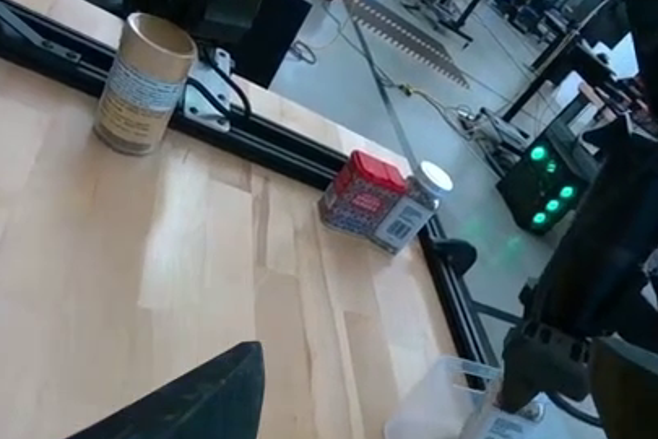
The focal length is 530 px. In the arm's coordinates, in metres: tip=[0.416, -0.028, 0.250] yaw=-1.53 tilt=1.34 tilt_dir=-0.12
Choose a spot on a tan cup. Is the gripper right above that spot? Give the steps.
Tan cup: at (156, 46)
Going straight down, the gripper lands: below the image
Gap right in the image ≈ -0.144 m
Gap up in the image ≈ 0.380 m
Image right, in the arm's axes = (cos(yaw), sin(yaw)) = (cos(-1.53), sin(-1.53)) = (0.041, -0.999)
Image up, in the arm's axes = (-sin(yaw), cos(yaw)) = (0.999, 0.041)
Move = gap right × image right + gap up × image up = -0.144 × (0.041, -0.999) + 0.380 × (0.999, 0.041) = (0.374, 0.159) m
Target = tip + move = (0.416, -0.028) + (0.374, 0.159) = (0.790, 0.131) m
Length of the move = √(0.374² + 0.159²) = 0.406 m
Lined up (within 0.02 m)? 0.406 ≥ 0.02, so no
